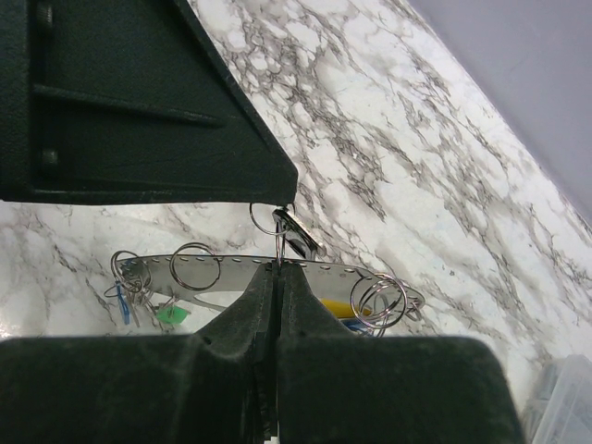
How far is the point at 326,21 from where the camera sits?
542 millimetres

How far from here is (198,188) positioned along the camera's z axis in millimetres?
109

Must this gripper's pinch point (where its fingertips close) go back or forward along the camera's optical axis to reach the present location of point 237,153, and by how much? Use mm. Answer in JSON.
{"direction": "back", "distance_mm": 35}

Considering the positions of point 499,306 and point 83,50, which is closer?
point 83,50

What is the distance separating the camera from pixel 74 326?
0.291m

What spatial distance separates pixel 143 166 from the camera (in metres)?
0.098

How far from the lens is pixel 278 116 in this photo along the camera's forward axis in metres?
0.442

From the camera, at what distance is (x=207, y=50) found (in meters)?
0.099

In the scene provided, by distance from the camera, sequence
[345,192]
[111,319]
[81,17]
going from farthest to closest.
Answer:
[345,192], [111,319], [81,17]

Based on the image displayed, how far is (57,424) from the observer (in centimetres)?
2.9

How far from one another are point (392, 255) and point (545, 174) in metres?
0.343

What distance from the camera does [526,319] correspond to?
0.443m

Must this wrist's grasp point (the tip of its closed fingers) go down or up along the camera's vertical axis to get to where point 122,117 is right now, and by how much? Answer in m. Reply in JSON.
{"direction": "up", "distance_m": 0.047}

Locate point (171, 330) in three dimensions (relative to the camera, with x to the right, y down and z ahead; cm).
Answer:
(-11.0, 9.2, 31.3)

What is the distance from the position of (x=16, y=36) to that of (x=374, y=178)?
409mm

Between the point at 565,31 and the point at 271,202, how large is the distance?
58.6cm

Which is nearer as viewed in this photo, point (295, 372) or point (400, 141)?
point (295, 372)

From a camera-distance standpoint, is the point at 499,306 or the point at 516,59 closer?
the point at 499,306

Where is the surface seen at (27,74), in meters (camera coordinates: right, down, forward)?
(-0.056, -0.031, 0.073)

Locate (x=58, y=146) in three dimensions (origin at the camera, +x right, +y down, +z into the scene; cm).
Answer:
(-5.8, -1.9, 8.6)

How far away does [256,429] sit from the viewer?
0.069m

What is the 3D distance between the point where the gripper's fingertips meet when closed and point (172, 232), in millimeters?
228

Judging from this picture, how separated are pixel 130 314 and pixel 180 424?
30.9 cm

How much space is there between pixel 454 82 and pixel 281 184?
572mm

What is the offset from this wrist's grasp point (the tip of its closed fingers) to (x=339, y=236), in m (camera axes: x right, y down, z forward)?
(0.051, -0.006, 0.254)

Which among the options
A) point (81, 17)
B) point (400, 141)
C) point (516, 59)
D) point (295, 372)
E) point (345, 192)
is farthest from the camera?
point (516, 59)

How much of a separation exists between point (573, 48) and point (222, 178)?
0.600 meters
